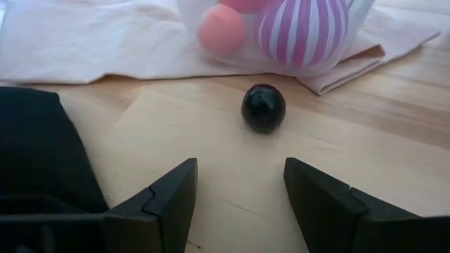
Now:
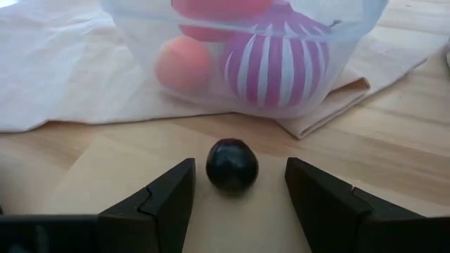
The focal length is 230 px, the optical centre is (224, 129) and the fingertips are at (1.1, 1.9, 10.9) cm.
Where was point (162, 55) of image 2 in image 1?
[205, 19]
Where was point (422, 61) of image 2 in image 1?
[434, 35]
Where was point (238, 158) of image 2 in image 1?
[271, 99]
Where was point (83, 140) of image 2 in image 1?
[134, 91]
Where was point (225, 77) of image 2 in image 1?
[258, 40]
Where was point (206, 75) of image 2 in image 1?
[240, 40]
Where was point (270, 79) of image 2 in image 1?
[298, 37]
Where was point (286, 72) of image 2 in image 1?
[312, 30]
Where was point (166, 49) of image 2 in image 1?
[209, 14]
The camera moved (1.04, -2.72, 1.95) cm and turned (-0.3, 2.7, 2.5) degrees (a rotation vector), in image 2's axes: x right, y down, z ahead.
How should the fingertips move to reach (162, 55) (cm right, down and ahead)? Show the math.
Match in image 1: (205, 19)
Lens distortion: small
With the camera's turn undone = (205, 19) rotated by (0.3, -2.7, -2.5) degrees = (189, 18)
Shift in y = 18 - 55 = -37 px
Pixels from centre = 18 - 129 = -111 px
Depth = (focal length · move down - pixels from centre · move ahead) / shift = (230 · (-2.72) - (-111) · 1.95) / (-37) = (-625.6 - (-216.45)) / (-37) = -409.15 / (-37) = 11.1 cm
Right of the camera = (x - centre x) · depth / focal length = (162 - 224) · 11.1 / 230 = -3.0 cm
Down from the camera = (y - centre y) · depth / focal length = (55 - 129) · 11.1 / 230 = -3.6 cm
From the fingertips = (right, down, depth) - fingertips = (-3.0, -3.6, 11.1) - (1.1, 1.9, 10.9) = (-4.1, -5.5, 0.2) cm
Would closing now pinch that exact spot? no
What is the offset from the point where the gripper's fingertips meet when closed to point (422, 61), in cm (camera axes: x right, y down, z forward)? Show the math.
Match in image 1: (434, 35)
Lens distortion: small
With the camera's turn undone = (434, 35) rotated by (0.3, -2.7, -2.5) degrees = (411, 29)
Shift in y = 29 - 61 = -32 px
Pixels from centre = 29 - 129 = -100 px
Depth = (focal length · move down - pixels from centre · move ahead) / shift = (230 · (-2.72) - (-100) · 1.95) / (-32) = (-625.6 - (-195)) / (-32) = -430.6 / (-32) = 13.5 cm
Right of the camera ≈ 11.8 cm
Down from the camera ≈ -4.0 cm
From the fingertips = (right, down, depth) - fingertips = (11.8, -4.0, 13.5) - (1.1, 1.9, 10.9) = (10.7, -5.9, 2.6) cm
Would closing now pinch that exact spot? no
